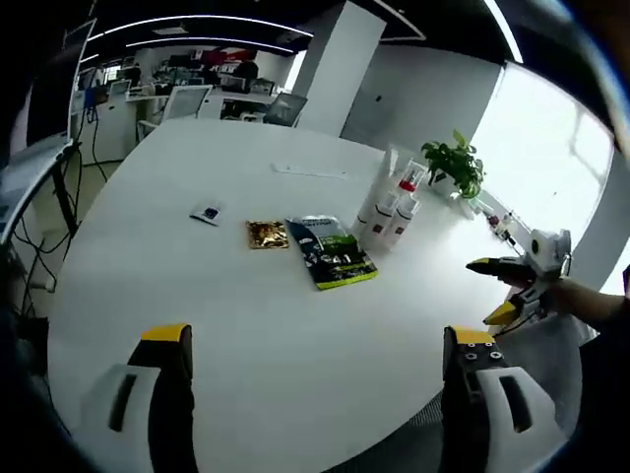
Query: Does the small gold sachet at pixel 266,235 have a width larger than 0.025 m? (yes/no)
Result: Yes.
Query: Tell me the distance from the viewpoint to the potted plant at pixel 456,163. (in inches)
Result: 32.1 in.
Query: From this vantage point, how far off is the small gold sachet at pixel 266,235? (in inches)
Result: 12.7 in.
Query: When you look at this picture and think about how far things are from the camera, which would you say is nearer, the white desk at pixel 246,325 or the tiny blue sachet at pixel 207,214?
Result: The white desk.
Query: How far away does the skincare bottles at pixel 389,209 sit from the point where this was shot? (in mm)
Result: 324 mm.
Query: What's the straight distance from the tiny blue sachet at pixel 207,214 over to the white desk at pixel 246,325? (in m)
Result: 0.204 m.
